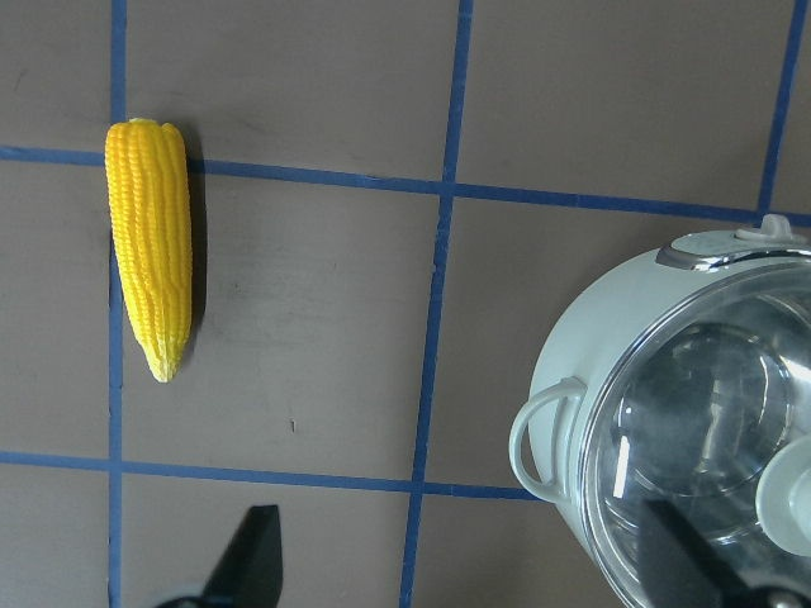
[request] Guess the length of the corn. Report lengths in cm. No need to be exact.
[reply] 18 cm.
